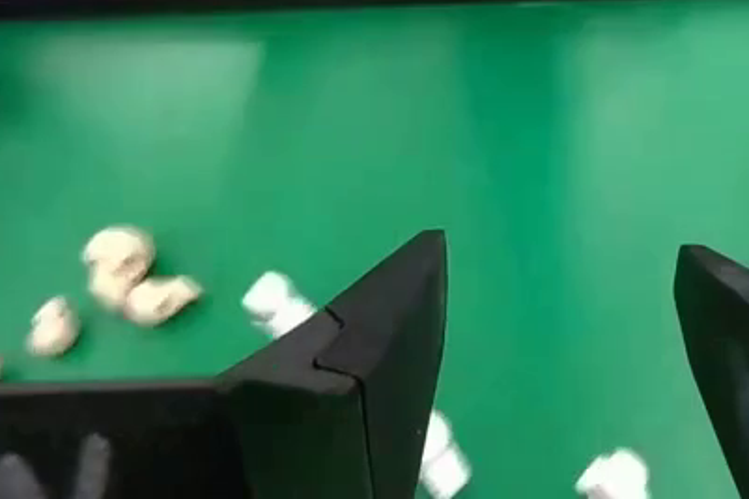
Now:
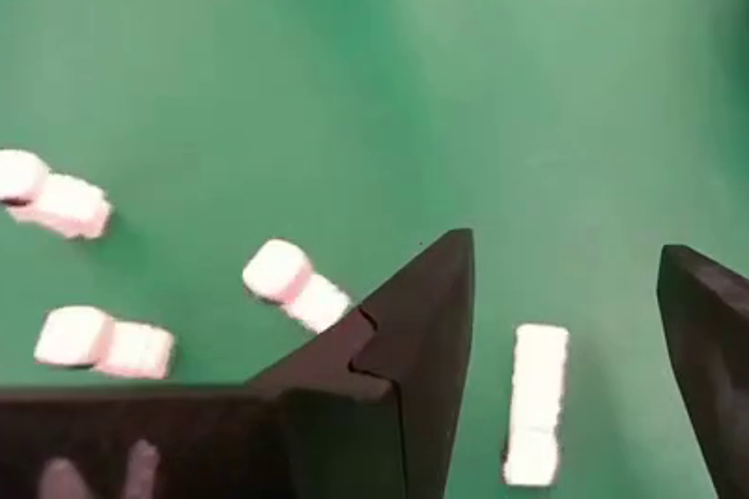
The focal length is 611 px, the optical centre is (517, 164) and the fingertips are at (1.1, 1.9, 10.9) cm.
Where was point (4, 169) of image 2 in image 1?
[263, 289]
